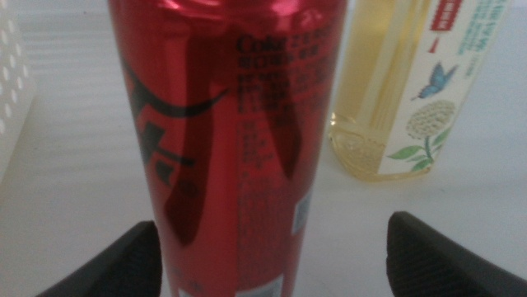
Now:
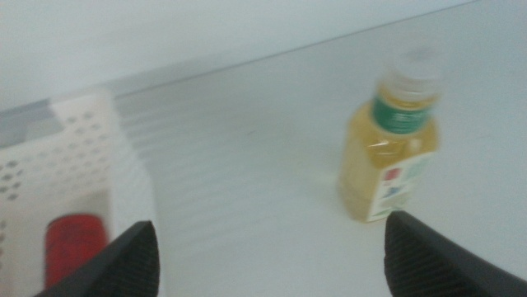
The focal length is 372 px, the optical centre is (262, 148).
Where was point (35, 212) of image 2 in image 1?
out of view
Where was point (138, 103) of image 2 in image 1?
[57, 21]
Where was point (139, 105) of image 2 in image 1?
[58, 23]
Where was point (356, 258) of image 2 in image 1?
[328, 218]
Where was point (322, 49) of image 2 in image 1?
hidden
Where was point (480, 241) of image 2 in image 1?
[522, 219]
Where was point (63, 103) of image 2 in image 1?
out of view
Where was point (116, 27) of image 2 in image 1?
out of view
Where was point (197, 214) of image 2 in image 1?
[85, 135]
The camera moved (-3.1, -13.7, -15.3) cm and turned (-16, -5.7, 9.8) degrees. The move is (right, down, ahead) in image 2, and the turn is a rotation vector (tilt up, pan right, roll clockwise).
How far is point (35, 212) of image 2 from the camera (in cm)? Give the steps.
In image 1: out of view, so can't triangulate
Depth by eye ≈ 39.4 cm
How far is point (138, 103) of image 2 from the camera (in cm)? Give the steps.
In image 1: (57, 21)
Lens distortion: small
Without the rotation = (57, 21) rotated by (16, 5.7, -9.8) degrees = (51, -60)
Disparity in y = -60 − 103 = -163 px
Pixels from centre = -60 − 148 = -208 px
Depth = (focal length × move down − pixels from centre × move ahead) ÷ disparity = (372 × (-13.7) − (-208) × (-15.3)) ÷ (-163) = (-5096.4 − 3182.4) ÷ (-163) = -8278.8 ÷ (-163) = 50.8 cm
